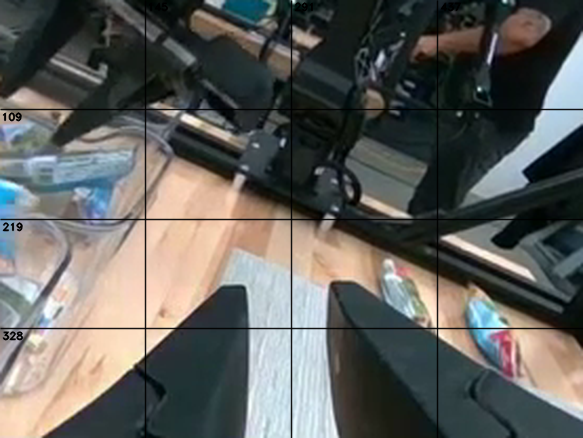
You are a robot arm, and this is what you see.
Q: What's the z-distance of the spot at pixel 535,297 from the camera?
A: 31.9 in
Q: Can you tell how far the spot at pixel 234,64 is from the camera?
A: 14.1 in
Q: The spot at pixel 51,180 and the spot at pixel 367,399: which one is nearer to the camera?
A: The spot at pixel 367,399
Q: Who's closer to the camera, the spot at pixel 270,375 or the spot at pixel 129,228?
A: The spot at pixel 270,375
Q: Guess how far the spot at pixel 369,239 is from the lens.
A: 30.5 in
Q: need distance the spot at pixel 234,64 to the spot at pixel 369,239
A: 17.5 in
